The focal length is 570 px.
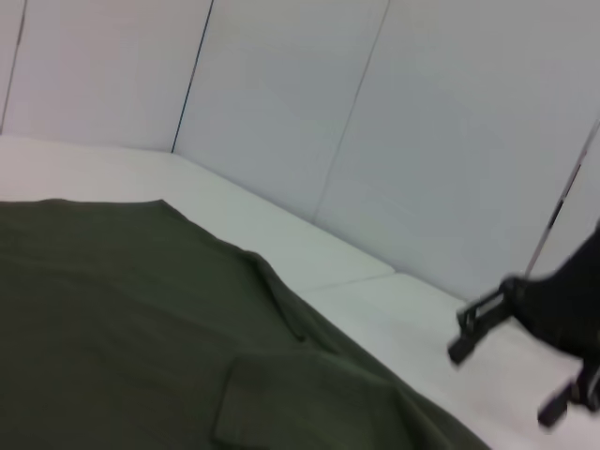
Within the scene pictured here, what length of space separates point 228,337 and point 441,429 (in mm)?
203

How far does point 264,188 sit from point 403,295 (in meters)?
0.41

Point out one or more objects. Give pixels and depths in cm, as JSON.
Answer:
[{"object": "shirt", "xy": [140, 328], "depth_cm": 49.8}]

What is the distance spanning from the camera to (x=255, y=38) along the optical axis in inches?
44.30

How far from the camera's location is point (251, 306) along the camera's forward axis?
24.43 inches

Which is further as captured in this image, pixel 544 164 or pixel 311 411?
pixel 544 164

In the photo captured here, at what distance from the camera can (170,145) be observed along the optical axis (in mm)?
1240

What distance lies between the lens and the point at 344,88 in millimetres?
1025

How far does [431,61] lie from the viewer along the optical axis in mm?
939

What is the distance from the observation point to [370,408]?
0.49 metres

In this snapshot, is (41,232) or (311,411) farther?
(41,232)

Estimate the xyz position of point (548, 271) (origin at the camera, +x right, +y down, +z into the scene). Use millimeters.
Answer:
(376, 63, 850)

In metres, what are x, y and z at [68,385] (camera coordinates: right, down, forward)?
(-0.154, 0.108, 0.395)

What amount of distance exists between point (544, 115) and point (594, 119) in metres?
0.07

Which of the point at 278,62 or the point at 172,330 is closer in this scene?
the point at 172,330

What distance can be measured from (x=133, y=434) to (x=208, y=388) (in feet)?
0.28

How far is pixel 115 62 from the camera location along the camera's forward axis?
41.27 inches

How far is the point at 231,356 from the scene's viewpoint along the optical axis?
1.645ft
